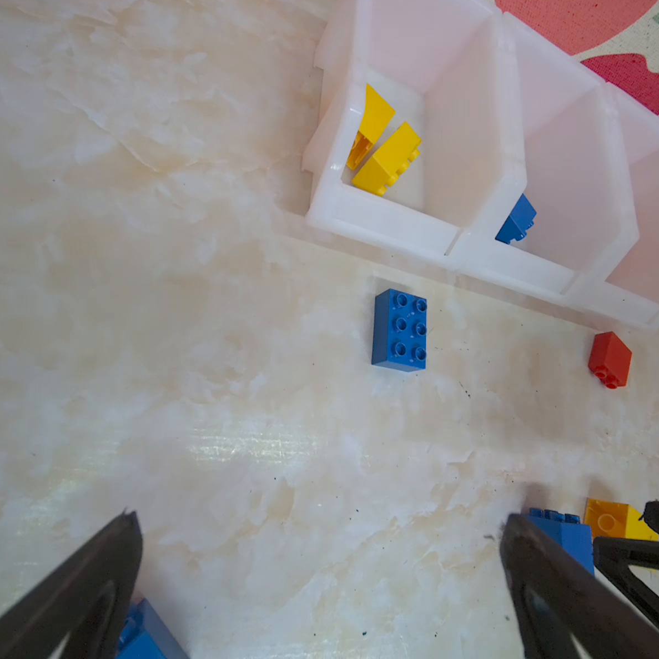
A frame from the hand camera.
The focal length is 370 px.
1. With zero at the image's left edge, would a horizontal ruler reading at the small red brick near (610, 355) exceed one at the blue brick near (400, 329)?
yes
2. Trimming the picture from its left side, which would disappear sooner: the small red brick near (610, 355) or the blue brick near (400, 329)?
the blue brick
